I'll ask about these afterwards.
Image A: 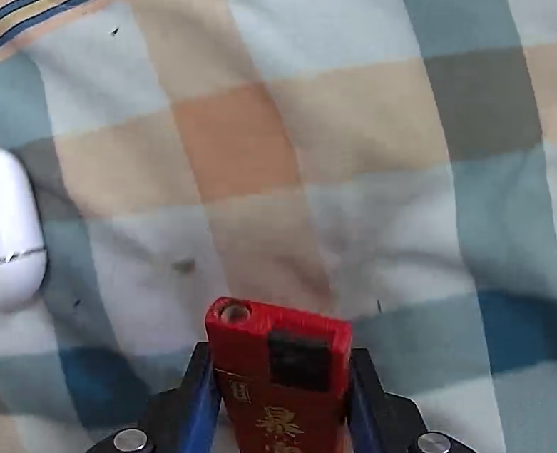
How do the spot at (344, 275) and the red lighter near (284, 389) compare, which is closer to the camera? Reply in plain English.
For the spot at (344, 275) versus the red lighter near (284, 389), closer to the camera is the red lighter near (284, 389).
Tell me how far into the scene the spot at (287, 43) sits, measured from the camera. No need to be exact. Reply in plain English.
The spot at (287, 43) has a depth from the camera of 0.11 meters.
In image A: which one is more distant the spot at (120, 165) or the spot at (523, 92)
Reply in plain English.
Seen from the camera, of the spot at (120, 165) and the spot at (523, 92) the further one is the spot at (120, 165).
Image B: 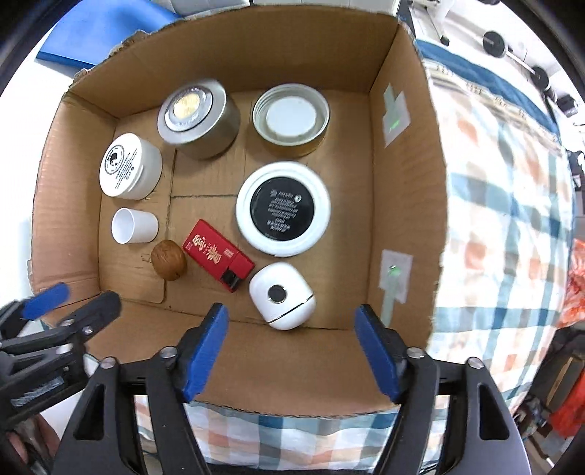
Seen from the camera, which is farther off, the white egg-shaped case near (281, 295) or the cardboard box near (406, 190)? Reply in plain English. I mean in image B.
Of the white egg-shaped case near (281, 295) and the cardboard box near (406, 190), the camera is farther from the white egg-shaped case.
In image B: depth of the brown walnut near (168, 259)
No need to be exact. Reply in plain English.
The range from the camera to the brown walnut near (168, 259) is 0.19 meters.
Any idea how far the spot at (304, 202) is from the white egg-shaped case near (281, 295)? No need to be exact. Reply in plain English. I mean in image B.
Measured in 3D, the distance from the spot at (304, 202) to the white egg-shaped case near (281, 295) is 0.07 meters.
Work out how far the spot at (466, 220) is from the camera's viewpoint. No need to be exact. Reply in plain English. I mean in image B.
The camera sees the spot at (466, 220) at a depth of 0.19 meters.
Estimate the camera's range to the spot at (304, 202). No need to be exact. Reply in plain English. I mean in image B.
Relative to the camera, the spot at (304, 202) sits at a depth of 0.17 meters.
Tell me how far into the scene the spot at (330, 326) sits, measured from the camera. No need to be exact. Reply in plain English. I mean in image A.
The camera is separated from the spot at (330, 326) by 0.09 meters.
